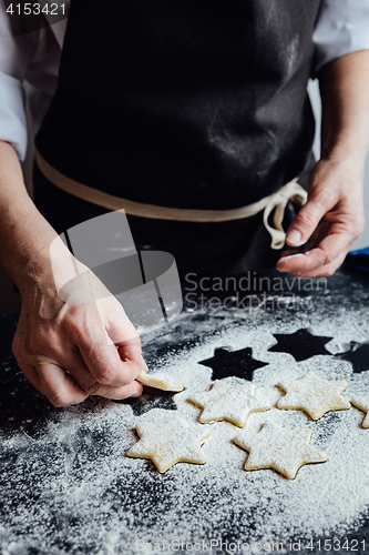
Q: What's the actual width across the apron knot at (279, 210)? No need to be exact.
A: 4 cm, roughly.
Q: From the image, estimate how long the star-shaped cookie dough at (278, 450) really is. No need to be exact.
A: Looks like 8 cm.
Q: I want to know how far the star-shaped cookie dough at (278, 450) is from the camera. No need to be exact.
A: Maybe 54 cm.
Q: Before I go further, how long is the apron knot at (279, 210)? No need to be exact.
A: Estimated 9 cm.
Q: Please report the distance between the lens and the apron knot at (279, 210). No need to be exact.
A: The depth is 79 cm.
